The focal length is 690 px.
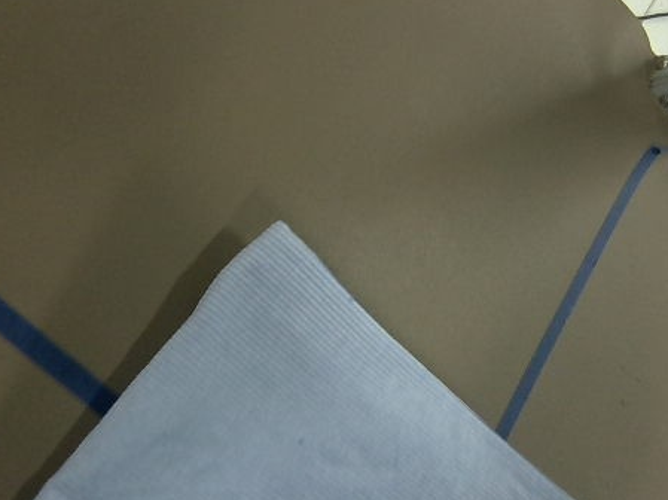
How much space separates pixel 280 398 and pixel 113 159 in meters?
0.125

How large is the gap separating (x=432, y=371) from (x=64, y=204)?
0.639 feet

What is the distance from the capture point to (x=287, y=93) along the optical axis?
332 mm

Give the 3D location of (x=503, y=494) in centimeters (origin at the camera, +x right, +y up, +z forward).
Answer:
(9.0, -13.0, 37.1)

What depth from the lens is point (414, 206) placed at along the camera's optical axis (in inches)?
14.28

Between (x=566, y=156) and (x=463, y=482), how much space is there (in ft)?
0.676

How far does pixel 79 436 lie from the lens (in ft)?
0.886

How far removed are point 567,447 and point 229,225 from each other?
0.782ft

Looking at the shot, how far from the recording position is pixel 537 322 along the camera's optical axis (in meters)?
0.400

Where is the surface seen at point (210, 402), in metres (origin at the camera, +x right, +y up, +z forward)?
(-0.051, -0.063, 0.289)

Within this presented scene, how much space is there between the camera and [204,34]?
31.4cm

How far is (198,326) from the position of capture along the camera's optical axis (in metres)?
0.288

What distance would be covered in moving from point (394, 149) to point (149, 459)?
7.50 inches

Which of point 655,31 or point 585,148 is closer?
point 585,148

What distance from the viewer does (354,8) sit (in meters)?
0.358

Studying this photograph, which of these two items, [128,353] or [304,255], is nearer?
[128,353]

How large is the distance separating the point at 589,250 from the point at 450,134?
12.4 centimetres

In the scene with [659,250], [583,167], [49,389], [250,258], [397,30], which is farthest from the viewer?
[659,250]

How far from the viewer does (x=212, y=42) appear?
31.6cm

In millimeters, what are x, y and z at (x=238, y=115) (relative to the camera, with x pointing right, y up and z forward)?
(-44, 62, 318)

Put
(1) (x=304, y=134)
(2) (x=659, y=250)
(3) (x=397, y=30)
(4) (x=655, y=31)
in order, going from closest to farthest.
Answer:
(1) (x=304, y=134) → (3) (x=397, y=30) → (2) (x=659, y=250) → (4) (x=655, y=31)

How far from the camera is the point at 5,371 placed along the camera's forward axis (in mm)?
260

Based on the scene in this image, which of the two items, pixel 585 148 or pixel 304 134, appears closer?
pixel 304 134
